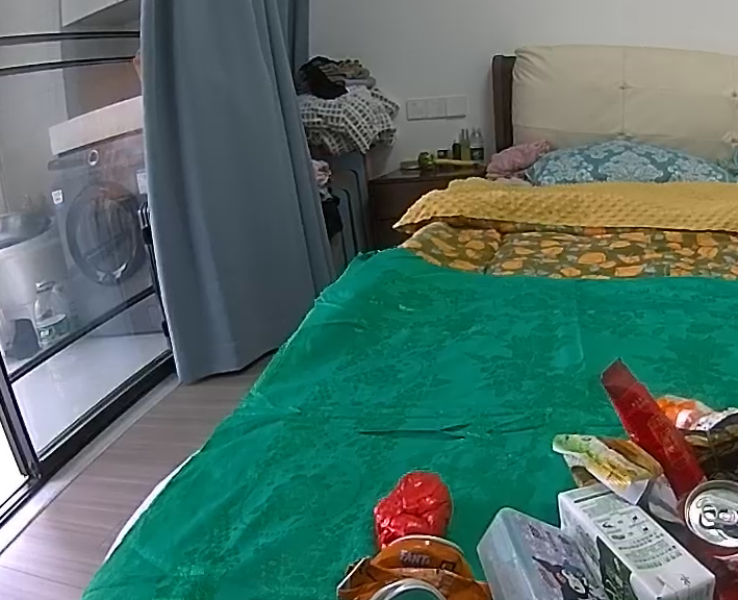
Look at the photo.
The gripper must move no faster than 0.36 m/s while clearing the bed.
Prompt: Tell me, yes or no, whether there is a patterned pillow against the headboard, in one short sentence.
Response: Yes, there is a patterned pillow against the headboard.

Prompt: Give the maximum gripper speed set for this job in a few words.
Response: 0.36 m/s

Prompt: I'd like the distance from the camera to the crumpled red wrapper at column 412, row 505.
Response: 0.41 m

Prompt: Please report the distance between the lens and the dented red can at column 731, row 539.
Response: 0.30 m

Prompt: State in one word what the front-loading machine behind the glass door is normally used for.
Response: Washing

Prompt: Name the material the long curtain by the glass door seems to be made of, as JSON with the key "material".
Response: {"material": "fabric"}

Prompt: What's the camera depth reading for pixel column 336, row 45?
Response: 2.77 m

